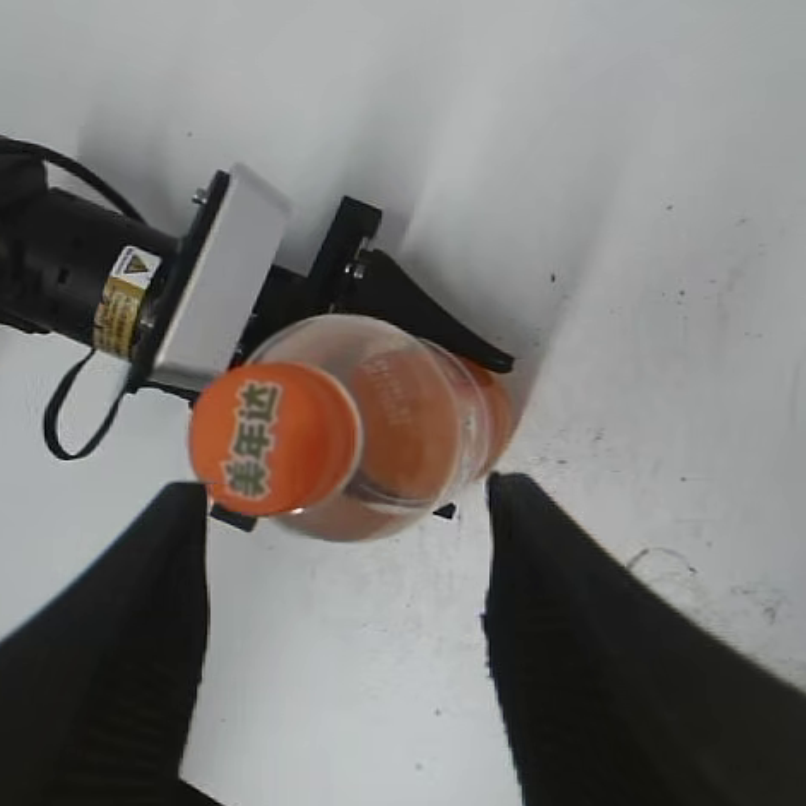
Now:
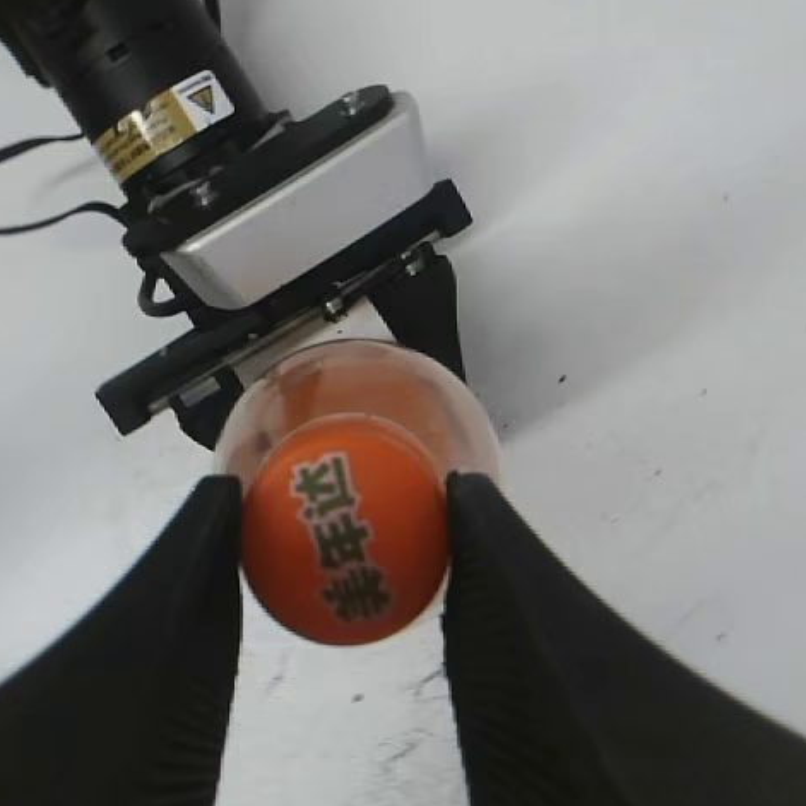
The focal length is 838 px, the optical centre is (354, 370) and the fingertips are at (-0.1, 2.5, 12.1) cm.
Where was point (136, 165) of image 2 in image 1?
[125, 340]
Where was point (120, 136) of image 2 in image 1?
[103, 328]
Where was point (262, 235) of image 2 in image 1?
[198, 319]
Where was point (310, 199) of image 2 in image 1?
[212, 275]
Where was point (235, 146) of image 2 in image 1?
[164, 280]
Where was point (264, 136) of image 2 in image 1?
[175, 259]
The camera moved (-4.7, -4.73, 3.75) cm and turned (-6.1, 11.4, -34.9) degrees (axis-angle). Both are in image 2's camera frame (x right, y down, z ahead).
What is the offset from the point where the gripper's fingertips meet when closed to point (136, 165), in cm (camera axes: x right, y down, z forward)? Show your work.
Same point in image 1: (125, 340)
Lens distortion: small
Corrected for the turn = (125, 340) rotated by (6.1, -11.4, 34.9) degrees = (31, 59)
Shift in y = 59 - 165 = -106 px
Pixels from centre = 59 - 370 = -311 px
Depth = (focal length * move down - pixels from centre * move ahead) / shift = (838 * (-4.73) - (-311) * 3.75) / (-106) = (-3963.74 - (-1166.25)) / (-106) = -2797.49 / (-106) = 26.4 cm
Right of the camera = (x - centre x) * depth / focal length = (136 - 354) * 26.4 / 838 = -6.9 cm
Down from the camera = (y - centre y) * depth / focal length = (165 - 370) * 26.4 / 838 = -6.5 cm
From the fingertips = (right, down, depth) - fingertips = (-6.9, -6.5, 26.4) - (-0.1, 2.5, 12.1) = (-6.8, -9.0, 14.3) cm
Would closing now pinch that exact spot? no
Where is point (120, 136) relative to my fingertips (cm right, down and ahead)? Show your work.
Same point in image 1: (103, 328)
Lens distortion: small
Corrected for the turn = (103, 328) rotated by (6.1, -11.4, 34.9) degrees = (17, 33)
Shift in x = 17 - 120 = -103 px
Pixels from centre = 17 - 354 = -337 px
Depth = (focal length * move right - pixels from centre * move ahead) / shift = (838 * (-4.7) - (-337) * 3.75) / (-103) = (-3938.6 - (-1263.75)) / (-103) = -2674.85 / (-103) = 26.0 cm
Right of the camera = (x - centre x) * depth / focal length = (120 - 354) * 26.0 / 838 = -7.3 cm
Down from the camera = (y - centre y) * depth / focal length = (136 - 370) * 26.0 / 838 = -7.3 cm
From the fingertips = (right, down, depth) - fingertips = (-7.3, -7.3, 26.0) - (-0.1, 2.5, 12.1) = (-7.2, -9.8, 13.9) cm
Would closing now pinch that exact spot? no
